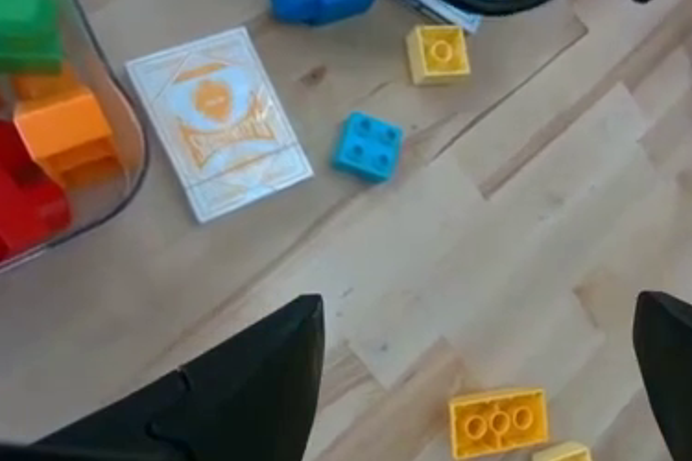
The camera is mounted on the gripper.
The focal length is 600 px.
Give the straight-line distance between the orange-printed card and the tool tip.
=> 0.247 metres
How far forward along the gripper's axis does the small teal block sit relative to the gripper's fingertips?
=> 0.243 metres
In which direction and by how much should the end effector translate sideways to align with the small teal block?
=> 0.045 metres left
